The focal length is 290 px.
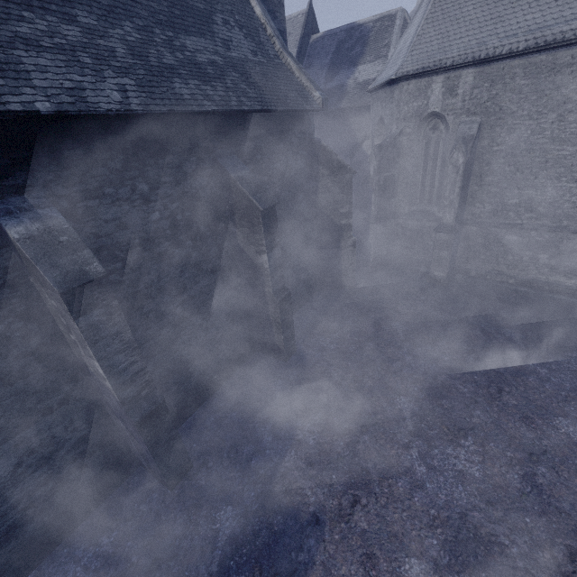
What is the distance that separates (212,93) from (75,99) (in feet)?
9.50

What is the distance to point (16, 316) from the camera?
432cm

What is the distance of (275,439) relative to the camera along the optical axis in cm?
682

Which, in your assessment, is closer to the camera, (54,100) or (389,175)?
(54,100)

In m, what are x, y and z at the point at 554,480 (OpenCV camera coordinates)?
(5.02, 3.62, 5.45)

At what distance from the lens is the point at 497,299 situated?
10.8 m

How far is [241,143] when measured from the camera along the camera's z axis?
24.5 feet

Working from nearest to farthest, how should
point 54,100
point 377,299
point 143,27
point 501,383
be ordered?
1. point 54,100
2. point 143,27
3. point 501,383
4. point 377,299

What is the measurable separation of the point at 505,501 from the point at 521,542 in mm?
596

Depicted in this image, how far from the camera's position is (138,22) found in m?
5.80

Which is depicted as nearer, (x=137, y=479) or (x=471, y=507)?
(x=471, y=507)

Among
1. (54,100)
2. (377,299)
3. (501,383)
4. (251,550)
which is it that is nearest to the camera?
(54,100)

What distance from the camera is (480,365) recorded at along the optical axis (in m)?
8.09

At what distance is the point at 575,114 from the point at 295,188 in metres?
8.56

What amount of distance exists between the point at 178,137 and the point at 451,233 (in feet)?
32.5

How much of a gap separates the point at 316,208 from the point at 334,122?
10043 millimetres

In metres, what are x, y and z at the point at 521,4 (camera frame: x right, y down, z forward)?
(7.22, -8.81, 8.94)

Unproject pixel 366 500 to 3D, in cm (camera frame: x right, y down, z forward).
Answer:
(149, 405, 550)

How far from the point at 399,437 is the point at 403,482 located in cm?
97

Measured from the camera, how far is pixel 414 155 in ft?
39.4

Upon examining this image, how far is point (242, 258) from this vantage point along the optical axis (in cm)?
798

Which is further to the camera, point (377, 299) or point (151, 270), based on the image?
point (377, 299)

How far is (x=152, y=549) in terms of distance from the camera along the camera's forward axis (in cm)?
520
